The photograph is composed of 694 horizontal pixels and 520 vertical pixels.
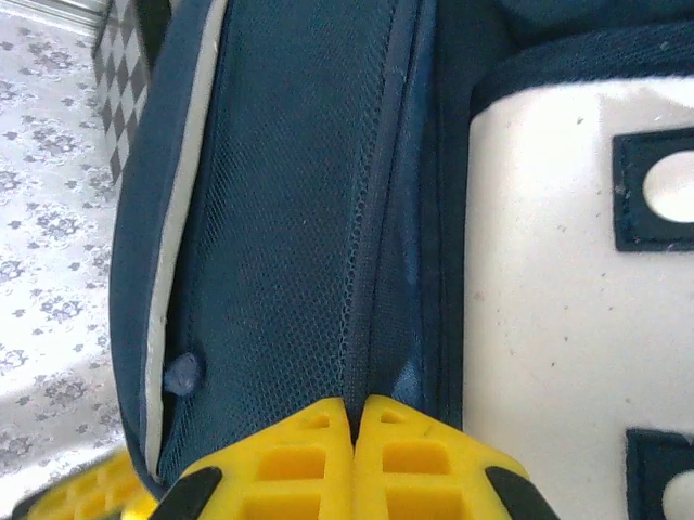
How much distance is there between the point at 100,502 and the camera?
0.545 feet

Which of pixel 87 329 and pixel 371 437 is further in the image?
pixel 87 329

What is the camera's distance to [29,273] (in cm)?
55.7

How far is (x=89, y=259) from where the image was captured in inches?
23.82

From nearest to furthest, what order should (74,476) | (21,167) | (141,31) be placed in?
1. (74,476)
2. (141,31)
3. (21,167)

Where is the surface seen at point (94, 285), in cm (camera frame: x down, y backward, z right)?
(3.6, -60.9, -36.7)

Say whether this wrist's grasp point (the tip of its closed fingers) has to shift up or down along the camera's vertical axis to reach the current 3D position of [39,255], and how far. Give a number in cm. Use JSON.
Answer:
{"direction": "up", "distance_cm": 4.3}

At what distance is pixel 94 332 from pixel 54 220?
0.17 metres

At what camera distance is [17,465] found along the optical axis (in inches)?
21.50

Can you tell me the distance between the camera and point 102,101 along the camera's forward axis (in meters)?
0.59

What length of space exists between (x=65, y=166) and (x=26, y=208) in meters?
0.08

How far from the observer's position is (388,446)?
0.232 ft

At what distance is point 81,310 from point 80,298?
0.056ft

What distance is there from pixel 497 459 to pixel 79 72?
2.429ft

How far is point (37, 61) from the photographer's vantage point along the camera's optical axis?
1.866ft

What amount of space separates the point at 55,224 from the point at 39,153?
9.8 centimetres

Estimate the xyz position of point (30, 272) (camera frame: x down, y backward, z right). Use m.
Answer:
(0.016, -0.558, -0.423)

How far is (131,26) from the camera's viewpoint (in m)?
0.49

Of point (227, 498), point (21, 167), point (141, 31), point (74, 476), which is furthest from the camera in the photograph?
point (21, 167)

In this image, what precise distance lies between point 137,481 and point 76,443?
54.1 centimetres

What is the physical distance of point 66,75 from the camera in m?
0.59

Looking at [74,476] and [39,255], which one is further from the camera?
[39,255]

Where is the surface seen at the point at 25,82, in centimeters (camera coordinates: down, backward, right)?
(-23.7, -56.0, -43.1)

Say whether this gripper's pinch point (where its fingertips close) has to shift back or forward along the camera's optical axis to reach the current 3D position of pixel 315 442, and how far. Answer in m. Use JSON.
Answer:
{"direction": "back", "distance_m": 0.022}

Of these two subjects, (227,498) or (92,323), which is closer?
(227,498)

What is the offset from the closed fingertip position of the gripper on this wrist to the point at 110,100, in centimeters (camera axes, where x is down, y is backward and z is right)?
(-25.0, -46.7, -32.0)

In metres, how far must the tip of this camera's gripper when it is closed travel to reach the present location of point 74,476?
0.16
